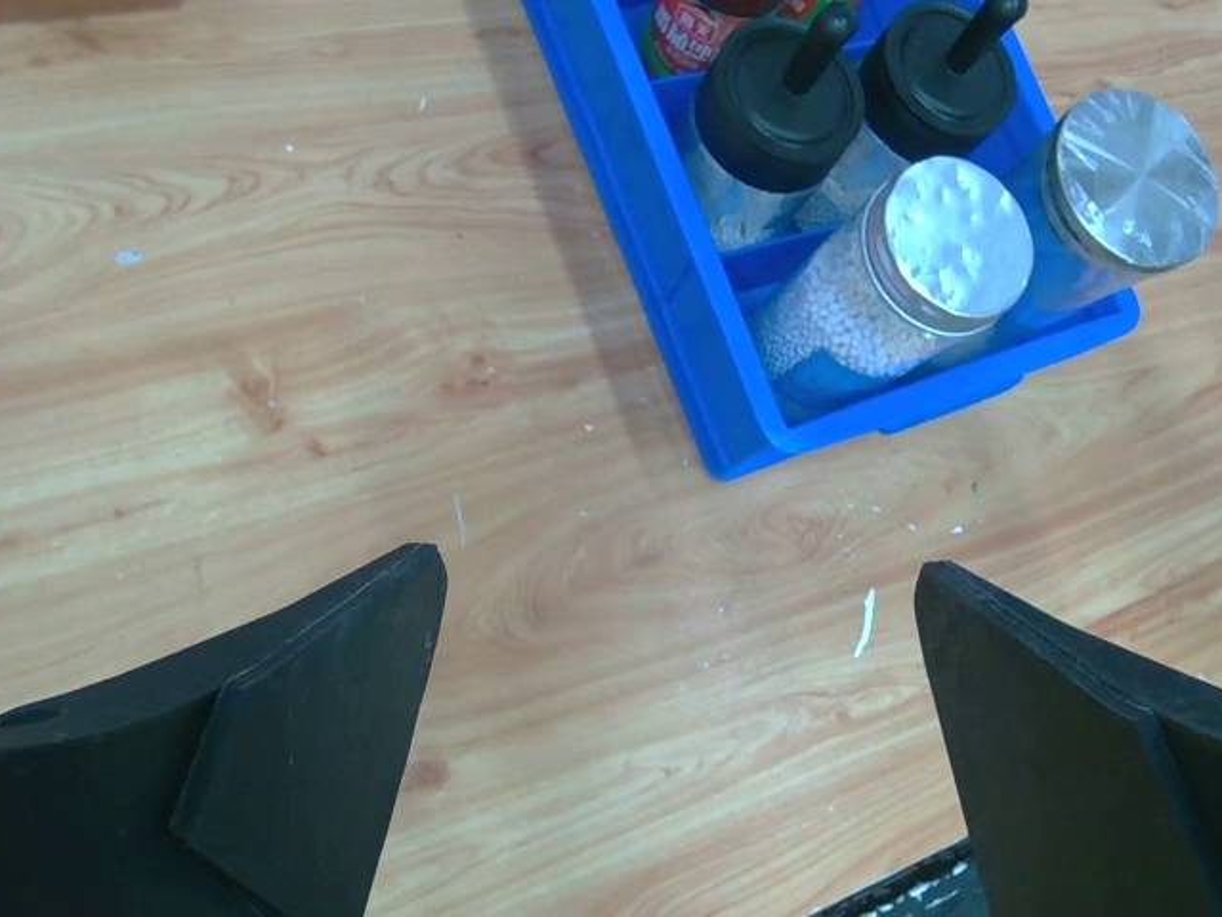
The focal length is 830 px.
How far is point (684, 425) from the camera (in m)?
0.392
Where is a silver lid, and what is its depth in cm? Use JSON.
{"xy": [1133, 182], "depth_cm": 28.4}
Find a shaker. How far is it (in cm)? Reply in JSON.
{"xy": [915, 276], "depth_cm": 25.6}
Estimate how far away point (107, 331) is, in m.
0.333
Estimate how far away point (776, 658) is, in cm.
38.1
